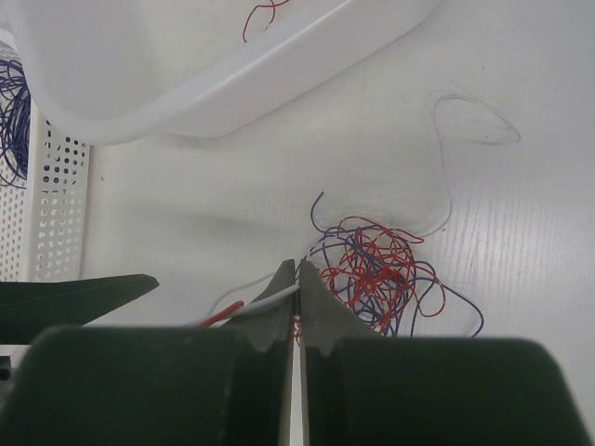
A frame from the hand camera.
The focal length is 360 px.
Q1. which one closer to camera, the point at (354, 308) or the point at (273, 84)?
A1. point at (273, 84)

Q2. The point at (406, 28) is how far from the camera, in centimeters?
A2. 30.2

Q3. Is the gap between the camera and the point at (172, 282) smaller than 50 cm?
A3. Yep

Q4. So which is further, the point at (460, 54) or the point at (217, 55)?
A4. point at (217, 55)

Q5. Tell me the distance from the viewpoint to the point at (290, 329). In centimeters, please.
A5. 7.8

Q6. Could you tell me how far apart the point at (273, 84) and the point at (354, 308) really are, in centimeters?
A6. 20.8

